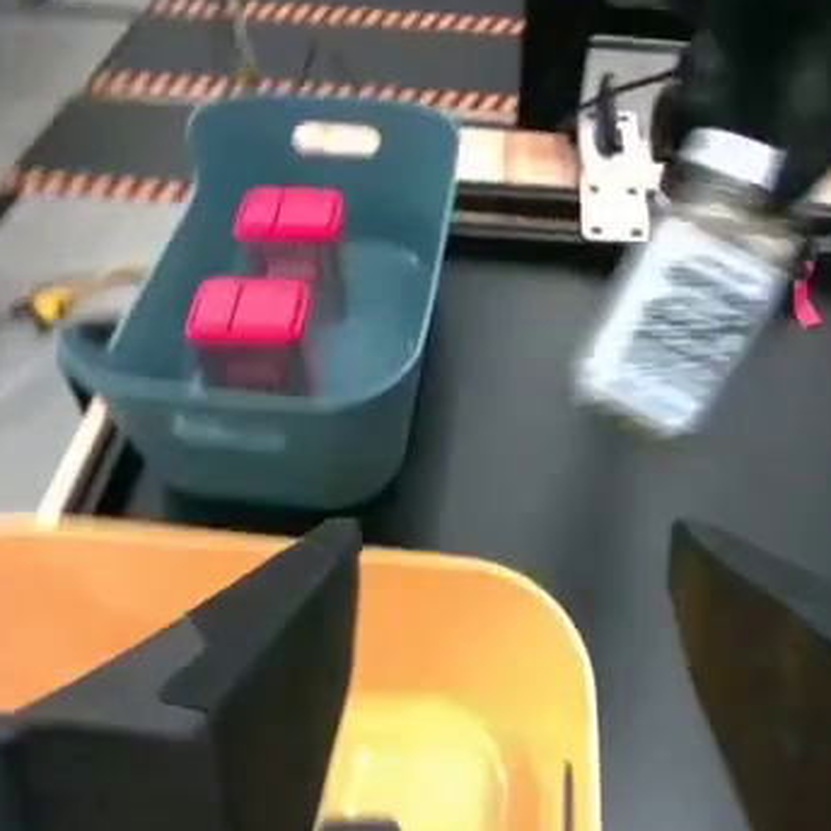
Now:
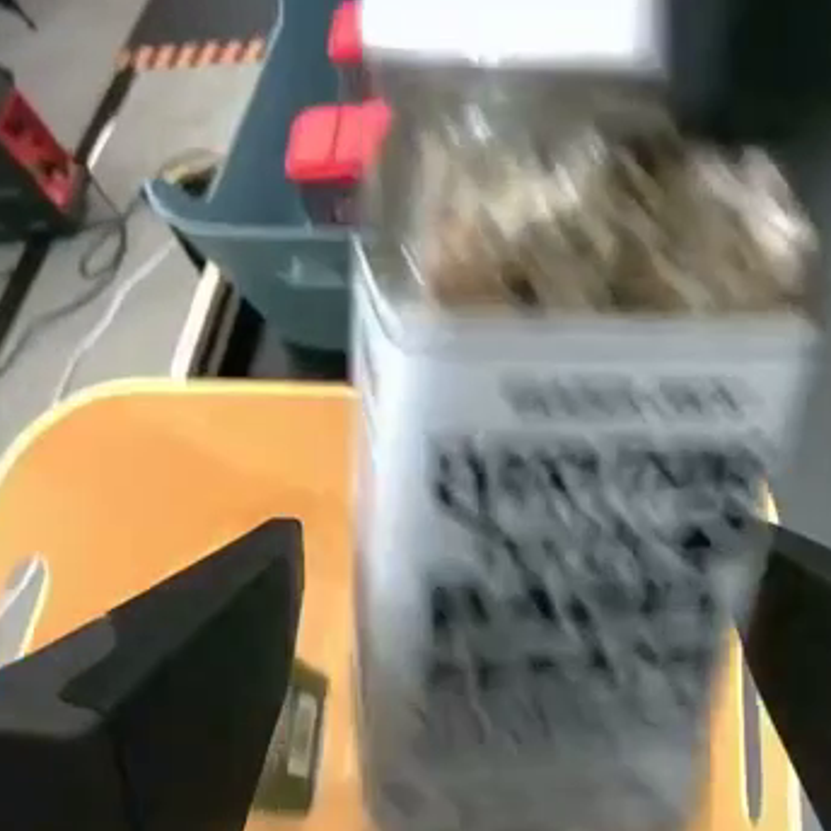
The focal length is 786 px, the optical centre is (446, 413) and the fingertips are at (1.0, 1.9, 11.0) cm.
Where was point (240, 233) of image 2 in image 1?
[135, 384]
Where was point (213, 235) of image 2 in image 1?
[112, 384]
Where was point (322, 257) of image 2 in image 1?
[214, 416]
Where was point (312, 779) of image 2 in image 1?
out of view
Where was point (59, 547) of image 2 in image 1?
out of view
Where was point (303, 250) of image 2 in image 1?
[191, 407]
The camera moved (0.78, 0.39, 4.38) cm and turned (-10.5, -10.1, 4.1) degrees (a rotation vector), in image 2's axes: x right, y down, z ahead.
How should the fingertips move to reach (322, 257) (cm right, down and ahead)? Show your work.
Match in image 1: (214, 416)
Lens distortion: small
Corrected for the turn = (214, 416) rotated by (10.5, 10.1, -4.1) degrees = (352, 284)
Parallax in x = 352 - 322 = 30 px
Pixels from centre = 352 - 446 = -94 px
Depth = (focal length * move right - pixels from centre * move ahead) / parallax = (786 * 0.78 - (-94) * 4.38) / 30 = (613.08 - (-411.72)) / 30 = 1024.8 / 30 = 34.2 cm
Right of the camera = (x - centre x) * depth / focal length = (322 - 446) * 34.2 / 786 = -5.4 cm
Down from the camera = (y - centre y) * depth / focal length = (257 - 413) * 34.2 / 786 = -6.8 cm
Offset = (right, down, depth) - fingertips = (-5.4, -6.8, 34.2) - (1.0, 1.9, 11.0) = (-6.4, -8.7, 23.2) cm
Would closing now pinch that exact spot? no
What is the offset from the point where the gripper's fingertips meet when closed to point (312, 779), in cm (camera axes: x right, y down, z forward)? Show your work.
Match in image 1: out of view, so can't triangulate
Estimated depth: about 32.2 cm
Right of the camera = (x - centre x) * depth / focal length = (312 - 446) * 32.2 / 786 = -5.5 cm
Down from the camera = (y - centre y) * depth / focal length = (779 - 413) * 32.2 / 786 = 15.0 cm
Offset = (right, down, depth) - fingertips = (-5.5, 15.0, 32.2) - (1.0, 1.9, 11.0) = (-6.5, 13.1, 21.2) cm
Would closing now pinch that exact spot? no
